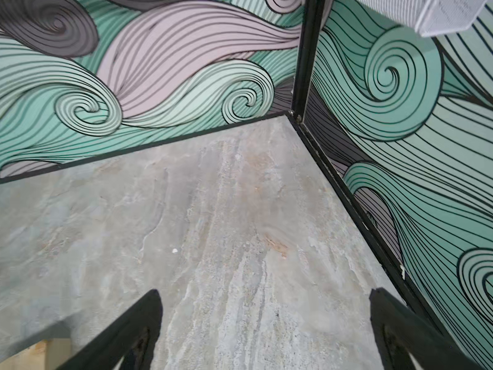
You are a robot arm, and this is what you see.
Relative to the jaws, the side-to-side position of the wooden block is 25.6 centimeters to the left.
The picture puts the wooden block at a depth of 24.5 centimeters.
